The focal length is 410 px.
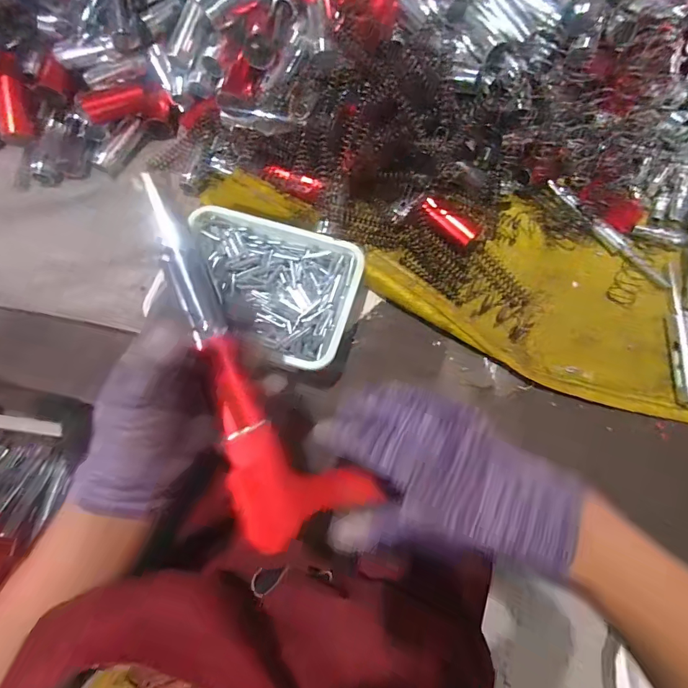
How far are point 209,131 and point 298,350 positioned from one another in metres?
0.26

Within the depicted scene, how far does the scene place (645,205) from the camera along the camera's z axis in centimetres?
41.8

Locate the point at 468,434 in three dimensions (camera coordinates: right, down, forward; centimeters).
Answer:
(7.2, 5.0, 24.5)

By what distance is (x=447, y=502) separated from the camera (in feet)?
0.76

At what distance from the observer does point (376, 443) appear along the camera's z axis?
24.4 cm

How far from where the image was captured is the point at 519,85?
0.36m

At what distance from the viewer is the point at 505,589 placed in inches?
34.49

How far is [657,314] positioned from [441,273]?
21.3 centimetres

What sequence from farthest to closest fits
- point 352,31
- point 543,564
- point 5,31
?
1. point 5,31
2. point 352,31
3. point 543,564

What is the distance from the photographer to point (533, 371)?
38.5 centimetres

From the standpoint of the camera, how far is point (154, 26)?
39.0 cm

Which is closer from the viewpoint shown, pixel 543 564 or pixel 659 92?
pixel 543 564

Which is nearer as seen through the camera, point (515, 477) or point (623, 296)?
point (515, 477)

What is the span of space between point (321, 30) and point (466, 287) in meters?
0.27

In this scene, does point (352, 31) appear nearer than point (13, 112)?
Yes

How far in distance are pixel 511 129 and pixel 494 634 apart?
0.91m

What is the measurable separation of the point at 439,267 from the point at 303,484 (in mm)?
253

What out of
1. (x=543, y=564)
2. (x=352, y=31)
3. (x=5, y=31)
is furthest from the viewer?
(x=5, y=31)

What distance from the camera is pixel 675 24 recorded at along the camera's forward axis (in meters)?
0.34

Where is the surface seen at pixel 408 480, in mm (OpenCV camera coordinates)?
(36, 73, 235)

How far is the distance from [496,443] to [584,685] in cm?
92.3

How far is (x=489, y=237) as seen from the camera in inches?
16.59

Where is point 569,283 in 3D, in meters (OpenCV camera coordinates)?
(0.231, -0.065, 0.413)
